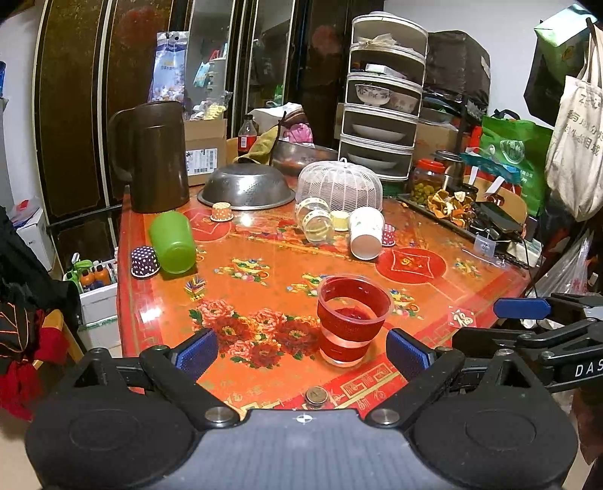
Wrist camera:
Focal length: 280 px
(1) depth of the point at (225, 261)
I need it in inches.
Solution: 17.3
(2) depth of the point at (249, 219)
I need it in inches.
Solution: 23.0
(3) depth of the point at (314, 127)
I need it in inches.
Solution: 58.0
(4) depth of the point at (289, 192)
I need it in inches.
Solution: 28.2
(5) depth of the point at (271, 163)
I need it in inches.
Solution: 34.3
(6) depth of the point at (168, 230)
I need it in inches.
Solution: 14.8
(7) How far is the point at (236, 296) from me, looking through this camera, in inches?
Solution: 14.6
